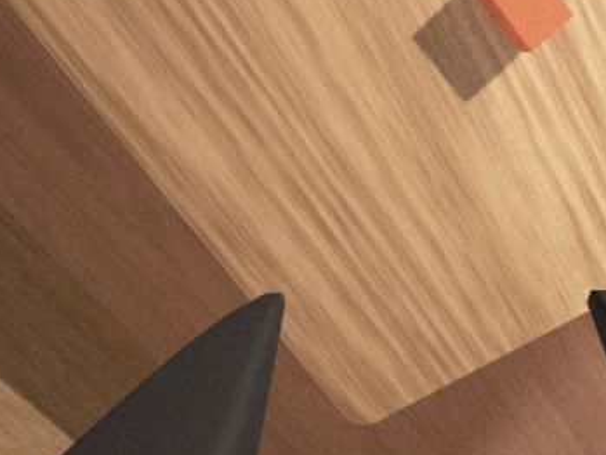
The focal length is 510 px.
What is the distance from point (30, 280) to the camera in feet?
1.954

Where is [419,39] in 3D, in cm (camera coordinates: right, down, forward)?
(6.7, -10.6, 27.7)

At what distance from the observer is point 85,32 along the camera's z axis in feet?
0.982

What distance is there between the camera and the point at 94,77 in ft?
1.009

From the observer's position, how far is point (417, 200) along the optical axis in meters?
0.310

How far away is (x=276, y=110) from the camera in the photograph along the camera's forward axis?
30.1 cm

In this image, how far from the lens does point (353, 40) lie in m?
0.282

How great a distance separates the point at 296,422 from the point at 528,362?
176mm

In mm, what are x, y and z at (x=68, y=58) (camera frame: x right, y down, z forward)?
(-125, -93, 306)

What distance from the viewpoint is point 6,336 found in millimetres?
535

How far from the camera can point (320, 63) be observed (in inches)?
11.37

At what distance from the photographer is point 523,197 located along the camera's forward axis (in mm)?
300

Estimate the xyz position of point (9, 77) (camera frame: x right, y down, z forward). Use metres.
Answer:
(-0.158, -0.083, 0.314)

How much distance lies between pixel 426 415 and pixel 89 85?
0.309m
